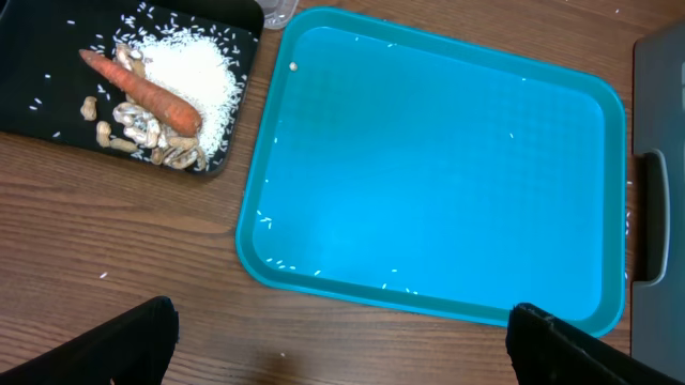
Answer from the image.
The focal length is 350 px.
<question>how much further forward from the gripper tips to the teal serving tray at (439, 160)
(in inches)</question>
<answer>11 inches.</answer>
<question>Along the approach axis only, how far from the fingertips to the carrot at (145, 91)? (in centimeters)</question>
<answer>26 centimeters.</answer>
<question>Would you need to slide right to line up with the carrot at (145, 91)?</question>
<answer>No.</answer>
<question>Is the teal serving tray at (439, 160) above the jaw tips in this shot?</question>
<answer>Yes.</answer>
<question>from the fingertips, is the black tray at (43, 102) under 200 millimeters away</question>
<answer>No.</answer>
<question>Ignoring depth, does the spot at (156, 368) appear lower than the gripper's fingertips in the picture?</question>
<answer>Yes.</answer>
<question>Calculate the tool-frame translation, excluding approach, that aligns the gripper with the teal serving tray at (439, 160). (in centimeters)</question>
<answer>Right 10 centimeters; down 6 centimeters.</answer>
